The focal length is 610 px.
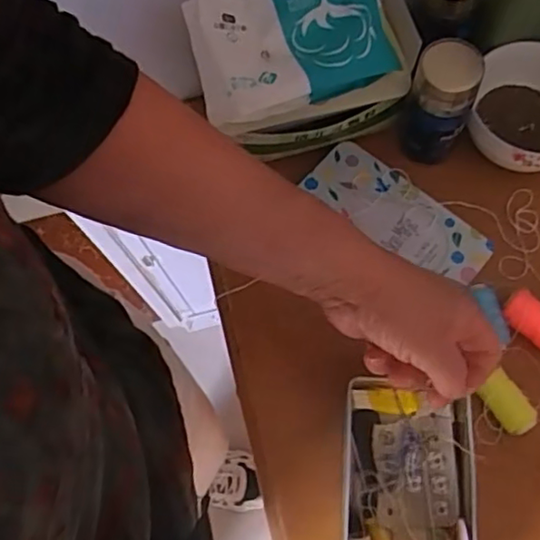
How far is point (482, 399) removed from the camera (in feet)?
1.483

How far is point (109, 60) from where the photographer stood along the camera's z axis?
0.959ft

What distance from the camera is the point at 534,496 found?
433 millimetres

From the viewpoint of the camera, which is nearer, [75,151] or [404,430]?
[75,151]

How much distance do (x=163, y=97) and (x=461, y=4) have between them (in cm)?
29.1

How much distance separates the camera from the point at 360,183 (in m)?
0.517

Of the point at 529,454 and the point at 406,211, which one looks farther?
the point at 406,211

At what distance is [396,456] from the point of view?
17.43 inches

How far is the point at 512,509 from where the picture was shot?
432 millimetres

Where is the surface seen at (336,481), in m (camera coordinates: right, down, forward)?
(0.050, 0.157, 0.451)

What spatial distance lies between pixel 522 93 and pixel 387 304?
0.317m

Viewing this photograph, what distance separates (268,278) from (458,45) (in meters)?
0.246

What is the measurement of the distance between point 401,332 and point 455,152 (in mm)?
254

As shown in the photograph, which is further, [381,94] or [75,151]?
[381,94]

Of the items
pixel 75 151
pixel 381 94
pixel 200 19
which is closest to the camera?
pixel 75 151

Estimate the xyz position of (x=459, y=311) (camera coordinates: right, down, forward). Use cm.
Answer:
(10.6, 2.3, 33.4)

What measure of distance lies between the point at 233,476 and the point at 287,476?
24.78 inches

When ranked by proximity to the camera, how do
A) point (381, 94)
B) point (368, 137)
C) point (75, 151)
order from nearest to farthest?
1. point (75, 151)
2. point (381, 94)
3. point (368, 137)

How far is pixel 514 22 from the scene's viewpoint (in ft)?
1.552

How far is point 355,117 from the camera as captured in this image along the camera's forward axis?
491 millimetres

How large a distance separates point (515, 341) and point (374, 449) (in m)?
0.143

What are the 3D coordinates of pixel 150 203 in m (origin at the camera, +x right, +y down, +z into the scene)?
(-0.060, -0.034, 0.315)

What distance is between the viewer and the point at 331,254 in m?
0.319
